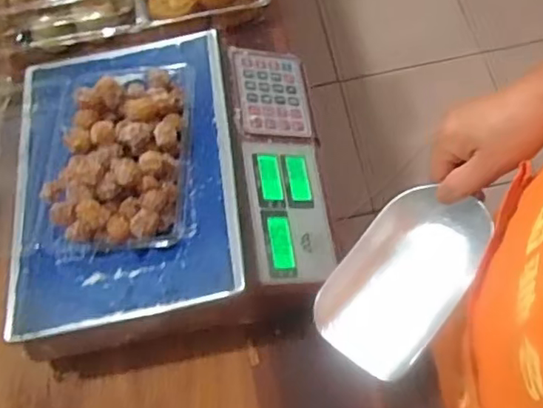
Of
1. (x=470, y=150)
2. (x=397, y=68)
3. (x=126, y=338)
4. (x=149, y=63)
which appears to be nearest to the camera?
(x=470, y=150)

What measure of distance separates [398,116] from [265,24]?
0.75 m

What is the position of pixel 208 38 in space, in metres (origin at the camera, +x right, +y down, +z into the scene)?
(-0.073, -0.197, 0.711)

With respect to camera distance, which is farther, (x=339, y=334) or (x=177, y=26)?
(x=177, y=26)

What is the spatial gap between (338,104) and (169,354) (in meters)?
1.01

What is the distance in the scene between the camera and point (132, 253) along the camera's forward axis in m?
0.59

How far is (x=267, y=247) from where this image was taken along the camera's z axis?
0.60m

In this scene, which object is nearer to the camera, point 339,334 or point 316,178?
point 339,334

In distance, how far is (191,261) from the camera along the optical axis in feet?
1.92

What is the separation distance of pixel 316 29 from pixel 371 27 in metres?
0.16

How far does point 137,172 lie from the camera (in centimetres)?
58.4

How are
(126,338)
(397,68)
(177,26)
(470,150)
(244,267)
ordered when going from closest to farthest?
(470,150), (244,267), (126,338), (177,26), (397,68)

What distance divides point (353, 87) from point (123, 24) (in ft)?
2.65

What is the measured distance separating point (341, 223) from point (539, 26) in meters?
0.86

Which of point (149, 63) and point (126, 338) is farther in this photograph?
point (149, 63)

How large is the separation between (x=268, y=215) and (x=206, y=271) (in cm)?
9.2

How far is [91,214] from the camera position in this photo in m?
0.57

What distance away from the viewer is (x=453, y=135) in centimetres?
43.9

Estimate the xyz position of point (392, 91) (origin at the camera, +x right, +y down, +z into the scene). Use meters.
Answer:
(0.322, -0.300, 1.538)

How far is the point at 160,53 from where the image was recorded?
710mm

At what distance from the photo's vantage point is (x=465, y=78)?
1.53 meters

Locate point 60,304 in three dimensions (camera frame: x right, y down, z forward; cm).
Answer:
(-19.6, 9.4, 58.5)

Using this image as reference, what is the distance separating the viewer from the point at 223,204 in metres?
0.62
